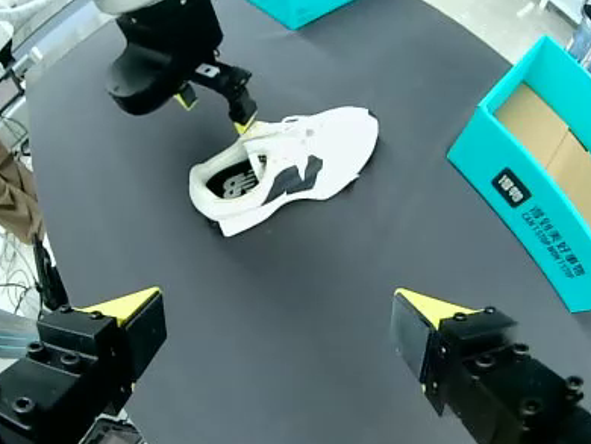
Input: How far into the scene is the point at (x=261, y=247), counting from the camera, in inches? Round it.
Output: The point at (x=261, y=247) lies at roughly 18 inches from the camera.
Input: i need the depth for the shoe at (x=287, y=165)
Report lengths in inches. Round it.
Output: The camera's distance to the shoe at (x=287, y=165) comes out to 16 inches.
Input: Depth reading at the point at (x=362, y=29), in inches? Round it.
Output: The camera is separated from the point at (x=362, y=29) by 22 inches.
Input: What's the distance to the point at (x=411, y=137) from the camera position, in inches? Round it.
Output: Seen from the camera, the point at (x=411, y=137) lies at a depth of 19 inches.
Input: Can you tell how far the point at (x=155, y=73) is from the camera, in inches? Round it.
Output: The camera is separated from the point at (x=155, y=73) by 9 inches.
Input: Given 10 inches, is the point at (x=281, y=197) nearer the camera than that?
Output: No.
